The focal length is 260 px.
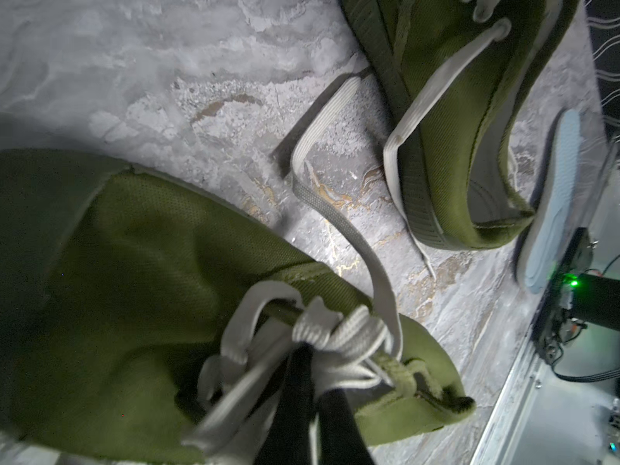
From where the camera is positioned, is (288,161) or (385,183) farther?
(385,183)

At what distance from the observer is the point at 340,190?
0.17 metres

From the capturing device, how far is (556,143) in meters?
0.31

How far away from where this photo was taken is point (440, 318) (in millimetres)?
245

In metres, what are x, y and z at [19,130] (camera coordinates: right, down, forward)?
(-0.110, -0.036, 0.100)

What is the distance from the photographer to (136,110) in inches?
4.58

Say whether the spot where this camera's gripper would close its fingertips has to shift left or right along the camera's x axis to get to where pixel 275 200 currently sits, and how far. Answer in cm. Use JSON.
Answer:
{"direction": "left", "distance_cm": 2.3}

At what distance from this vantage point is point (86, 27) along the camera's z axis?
105 mm

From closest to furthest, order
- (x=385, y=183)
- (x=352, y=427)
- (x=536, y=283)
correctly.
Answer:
(x=352, y=427) < (x=385, y=183) < (x=536, y=283)

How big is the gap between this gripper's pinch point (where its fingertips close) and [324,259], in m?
0.08

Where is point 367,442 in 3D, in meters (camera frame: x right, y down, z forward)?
(0.035, 0.118, 0.162)

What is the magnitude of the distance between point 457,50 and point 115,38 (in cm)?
15.3

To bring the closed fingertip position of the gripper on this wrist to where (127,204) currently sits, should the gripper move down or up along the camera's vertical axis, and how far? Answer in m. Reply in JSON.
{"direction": "up", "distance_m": 0.056}

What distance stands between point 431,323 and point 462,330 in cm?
5.4

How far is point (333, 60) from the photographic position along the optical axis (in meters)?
0.16

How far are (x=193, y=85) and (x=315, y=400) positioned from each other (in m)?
0.14

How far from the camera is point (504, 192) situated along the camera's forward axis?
0.18m

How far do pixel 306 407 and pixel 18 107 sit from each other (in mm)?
143

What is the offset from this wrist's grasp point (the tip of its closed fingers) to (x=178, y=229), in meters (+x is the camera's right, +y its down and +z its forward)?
(-0.057, -0.047, 0.013)

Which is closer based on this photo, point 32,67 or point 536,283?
point 32,67

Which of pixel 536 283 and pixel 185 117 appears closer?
pixel 185 117

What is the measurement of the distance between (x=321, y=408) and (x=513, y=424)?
43.0cm

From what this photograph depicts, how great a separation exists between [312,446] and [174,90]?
0.14 metres

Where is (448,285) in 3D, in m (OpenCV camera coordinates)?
(0.132, 0.046, 0.246)

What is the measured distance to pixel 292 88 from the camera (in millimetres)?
150

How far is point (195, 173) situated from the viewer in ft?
0.43

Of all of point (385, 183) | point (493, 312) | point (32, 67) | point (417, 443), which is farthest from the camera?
point (493, 312)
